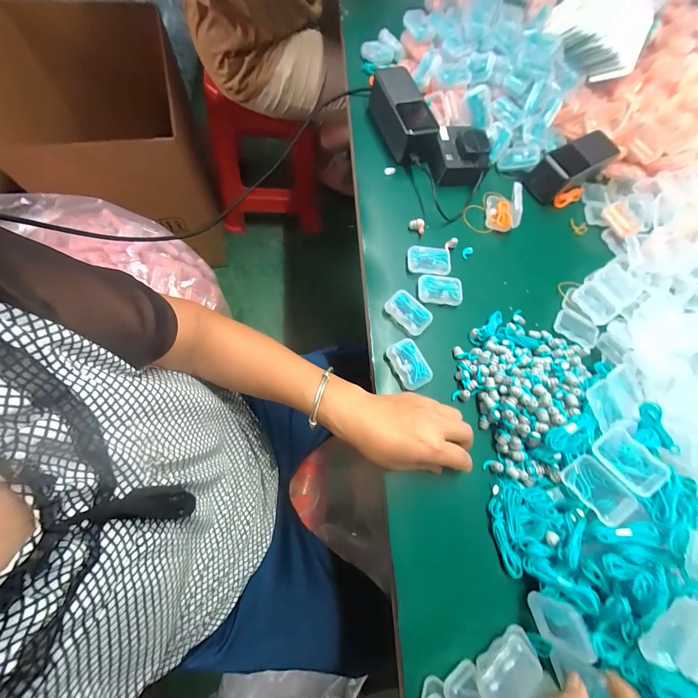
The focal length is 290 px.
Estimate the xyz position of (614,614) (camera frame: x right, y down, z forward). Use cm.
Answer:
(21.9, 21.9, 24.2)

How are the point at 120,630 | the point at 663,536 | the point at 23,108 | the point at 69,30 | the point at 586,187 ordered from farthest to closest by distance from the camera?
the point at 23,108 → the point at 69,30 → the point at 586,187 → the point at 663,536 → the point at 120,630

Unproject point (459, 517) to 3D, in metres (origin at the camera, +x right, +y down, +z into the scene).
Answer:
(0.124, 0.189, 0.329)

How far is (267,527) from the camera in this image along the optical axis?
35.7cm

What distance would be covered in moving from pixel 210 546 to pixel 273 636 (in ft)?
0.627

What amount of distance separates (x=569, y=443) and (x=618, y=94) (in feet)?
1.928

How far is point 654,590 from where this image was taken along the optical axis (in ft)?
0.759

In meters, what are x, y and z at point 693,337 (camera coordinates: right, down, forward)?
(0.427, -0.015, 0.363)

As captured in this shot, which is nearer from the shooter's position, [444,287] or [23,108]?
[444,287]

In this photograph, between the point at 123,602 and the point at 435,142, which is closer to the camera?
the point at 123,602

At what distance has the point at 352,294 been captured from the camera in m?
1.126

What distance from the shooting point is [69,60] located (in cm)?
91.2

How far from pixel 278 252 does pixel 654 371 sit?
1169 mm

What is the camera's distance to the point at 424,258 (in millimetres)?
375

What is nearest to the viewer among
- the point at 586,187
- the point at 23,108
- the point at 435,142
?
the point at 435,142

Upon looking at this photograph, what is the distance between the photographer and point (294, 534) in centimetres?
43.0

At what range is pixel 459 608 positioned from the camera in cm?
29.6

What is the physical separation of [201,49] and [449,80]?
65.3cm

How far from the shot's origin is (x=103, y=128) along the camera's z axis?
1.015 m

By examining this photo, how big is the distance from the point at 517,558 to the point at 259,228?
48.90 inches

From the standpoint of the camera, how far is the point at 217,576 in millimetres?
296

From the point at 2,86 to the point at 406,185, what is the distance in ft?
4.753
